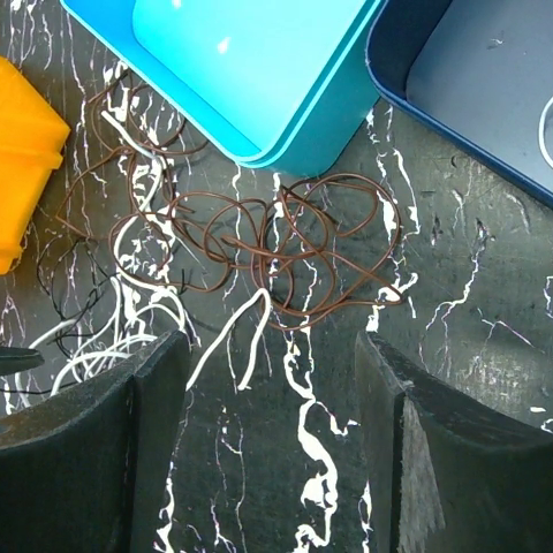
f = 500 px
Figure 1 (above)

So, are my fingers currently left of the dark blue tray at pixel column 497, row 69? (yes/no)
yes

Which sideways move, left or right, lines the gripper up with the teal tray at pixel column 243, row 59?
left

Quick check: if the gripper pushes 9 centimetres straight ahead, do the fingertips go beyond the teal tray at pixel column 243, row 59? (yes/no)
no

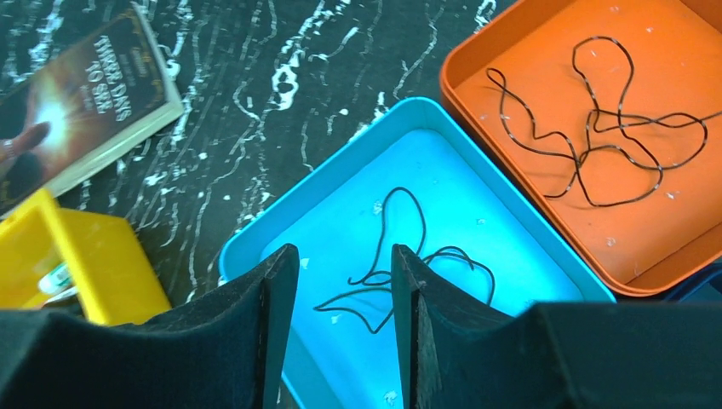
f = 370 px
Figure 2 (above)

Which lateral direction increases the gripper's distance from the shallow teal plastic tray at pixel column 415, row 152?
left

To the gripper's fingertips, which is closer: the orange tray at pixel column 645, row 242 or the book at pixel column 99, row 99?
the orange tray

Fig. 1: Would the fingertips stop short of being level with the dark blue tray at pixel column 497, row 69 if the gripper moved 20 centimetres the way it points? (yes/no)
no

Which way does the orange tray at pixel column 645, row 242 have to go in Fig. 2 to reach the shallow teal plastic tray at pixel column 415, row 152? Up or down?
up

